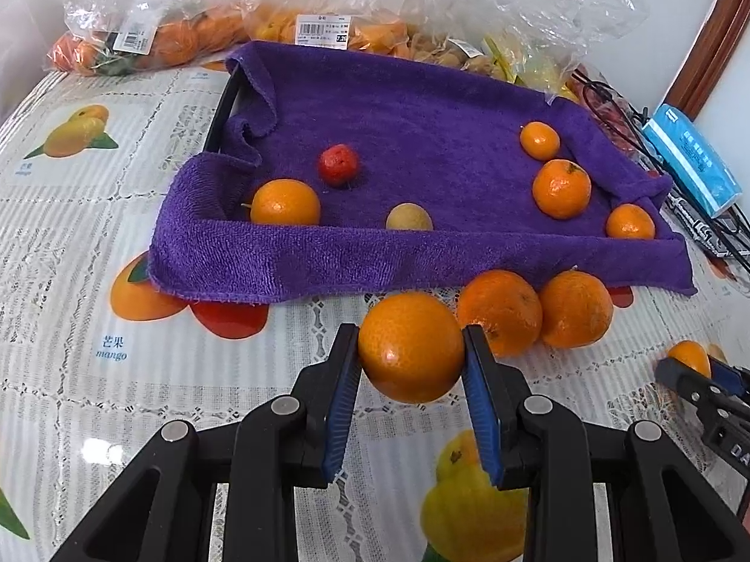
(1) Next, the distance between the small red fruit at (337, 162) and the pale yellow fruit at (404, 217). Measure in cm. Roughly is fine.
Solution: 5 cm.
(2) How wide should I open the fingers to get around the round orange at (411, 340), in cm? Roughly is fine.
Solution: 3 cm.
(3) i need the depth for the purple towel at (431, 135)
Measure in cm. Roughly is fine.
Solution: 28 cm.
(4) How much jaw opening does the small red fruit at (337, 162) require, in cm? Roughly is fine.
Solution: 2 cm.
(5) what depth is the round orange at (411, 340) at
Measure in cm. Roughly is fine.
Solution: 10 cm.
